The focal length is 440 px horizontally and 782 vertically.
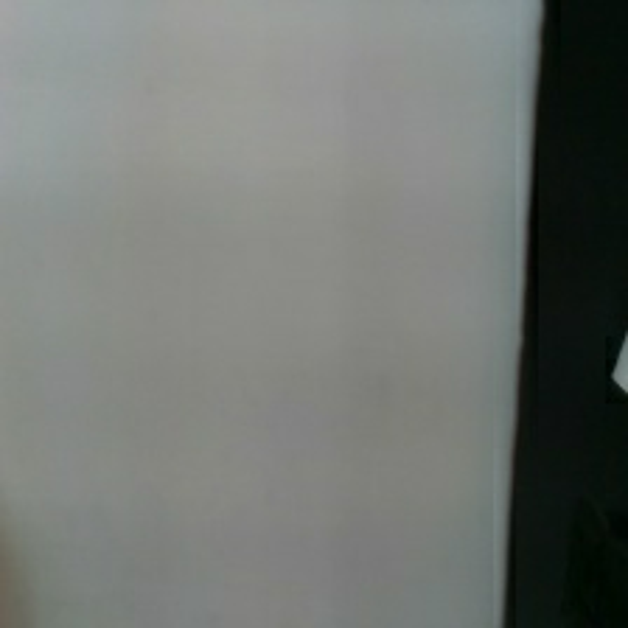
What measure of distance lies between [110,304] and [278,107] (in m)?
0.086

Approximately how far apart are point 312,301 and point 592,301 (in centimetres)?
10.6

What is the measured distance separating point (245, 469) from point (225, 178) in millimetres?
71

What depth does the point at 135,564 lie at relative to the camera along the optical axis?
8.02 inches

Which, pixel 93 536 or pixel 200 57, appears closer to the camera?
pixel 200 57

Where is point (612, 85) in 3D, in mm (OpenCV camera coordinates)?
(108, -46, 163)

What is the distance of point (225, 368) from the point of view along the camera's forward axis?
188 millimetres

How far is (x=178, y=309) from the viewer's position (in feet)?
0.611

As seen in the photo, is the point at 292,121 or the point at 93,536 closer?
the point at 292,121

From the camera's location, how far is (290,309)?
0.183m

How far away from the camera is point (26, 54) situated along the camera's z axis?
0.583 ft

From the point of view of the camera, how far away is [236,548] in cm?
19.9

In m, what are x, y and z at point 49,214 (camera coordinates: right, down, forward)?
(-0.112, -0.022, 0.185)

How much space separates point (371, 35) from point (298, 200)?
0.045 metres

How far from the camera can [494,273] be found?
0.175m

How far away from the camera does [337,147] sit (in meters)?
0.173

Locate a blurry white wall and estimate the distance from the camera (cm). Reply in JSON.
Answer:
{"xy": [267, 309], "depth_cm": 18.4}
